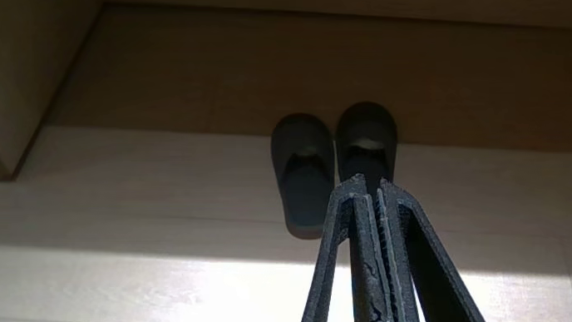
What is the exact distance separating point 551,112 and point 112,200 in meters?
0.835

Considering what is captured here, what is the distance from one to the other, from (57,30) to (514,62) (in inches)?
36.43

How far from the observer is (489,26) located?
3.982ft

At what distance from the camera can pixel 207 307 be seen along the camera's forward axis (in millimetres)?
779

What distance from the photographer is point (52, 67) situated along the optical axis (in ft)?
3.521

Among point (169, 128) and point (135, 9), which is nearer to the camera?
point (169, 128)

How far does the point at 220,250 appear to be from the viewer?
0.843m

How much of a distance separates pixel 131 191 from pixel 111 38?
43.3cm

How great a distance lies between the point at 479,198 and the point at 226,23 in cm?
67.8

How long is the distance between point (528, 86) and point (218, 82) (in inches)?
24.91

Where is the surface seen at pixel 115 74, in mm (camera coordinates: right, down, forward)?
(-344, -172, 1130)

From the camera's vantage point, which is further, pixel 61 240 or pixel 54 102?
pixel 54 102

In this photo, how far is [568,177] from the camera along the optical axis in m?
0.914

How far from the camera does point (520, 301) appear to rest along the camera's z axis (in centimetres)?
76.1

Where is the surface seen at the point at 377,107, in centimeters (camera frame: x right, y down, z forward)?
(17.2, -10.0, 101.5)

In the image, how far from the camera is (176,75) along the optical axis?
1.122 metres

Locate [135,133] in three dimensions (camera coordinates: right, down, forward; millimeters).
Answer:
(-277, -48, 1019)

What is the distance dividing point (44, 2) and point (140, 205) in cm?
43.3

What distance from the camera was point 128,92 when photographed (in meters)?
1.092

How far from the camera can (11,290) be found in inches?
31.87

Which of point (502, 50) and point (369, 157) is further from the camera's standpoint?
point (502, 50)
